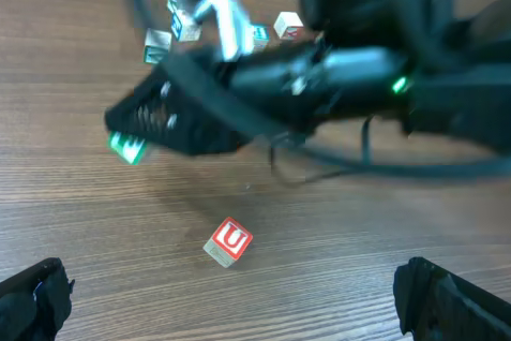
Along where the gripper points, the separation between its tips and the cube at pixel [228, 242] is 171 mm.
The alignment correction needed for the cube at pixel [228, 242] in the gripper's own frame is 8 mm to the left and 135 mm down.
